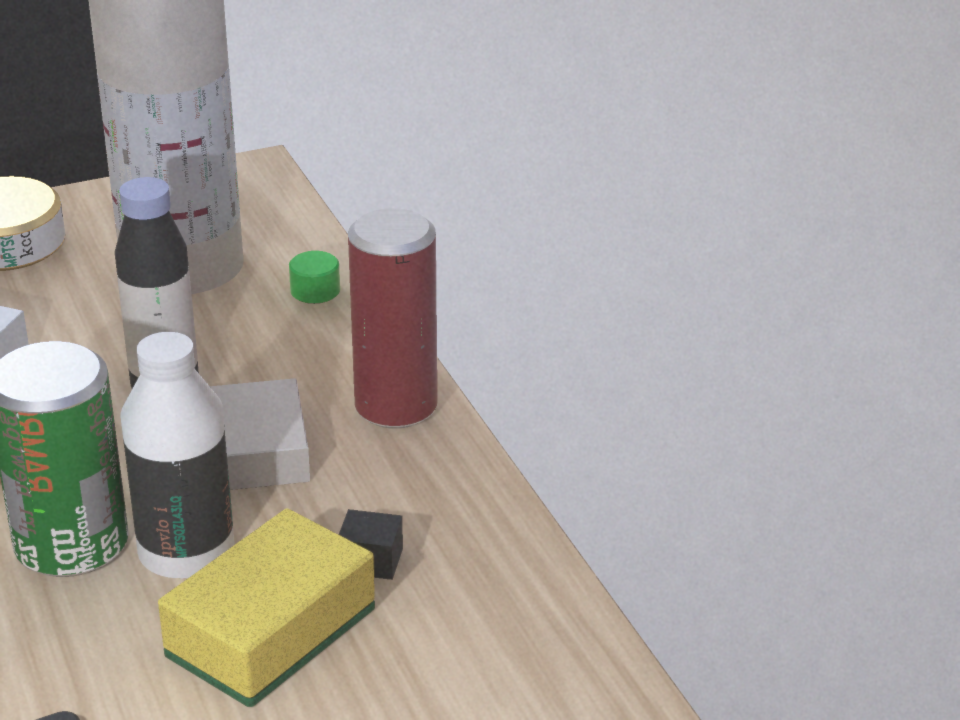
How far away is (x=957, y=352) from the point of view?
2.41 m

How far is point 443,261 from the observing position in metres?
2.60

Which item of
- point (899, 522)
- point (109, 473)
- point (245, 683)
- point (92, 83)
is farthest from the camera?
point (899, 522)

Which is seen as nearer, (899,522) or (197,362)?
(197,362)

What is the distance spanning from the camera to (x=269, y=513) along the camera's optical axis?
111.1cm

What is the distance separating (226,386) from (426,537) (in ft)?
0.57

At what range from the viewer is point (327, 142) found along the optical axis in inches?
113.74

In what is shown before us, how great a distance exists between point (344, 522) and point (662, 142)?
1913mm

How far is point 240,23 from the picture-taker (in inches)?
128.31

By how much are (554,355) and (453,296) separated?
193 millimetres

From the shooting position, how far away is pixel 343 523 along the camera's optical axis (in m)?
1.06

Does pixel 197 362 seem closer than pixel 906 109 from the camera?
Yes

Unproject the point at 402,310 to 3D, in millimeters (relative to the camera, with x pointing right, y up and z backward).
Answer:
(-47, 30, -1130)

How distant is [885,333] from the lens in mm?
2449

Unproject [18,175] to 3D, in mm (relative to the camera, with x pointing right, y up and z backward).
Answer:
(-426, 170, -1729)

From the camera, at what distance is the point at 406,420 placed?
1176mm

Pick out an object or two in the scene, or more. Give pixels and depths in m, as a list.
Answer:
- bottle (151, 269): 1.153 m
- cylinder (314, 277): 1.291 m

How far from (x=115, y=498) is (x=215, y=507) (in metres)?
0.06
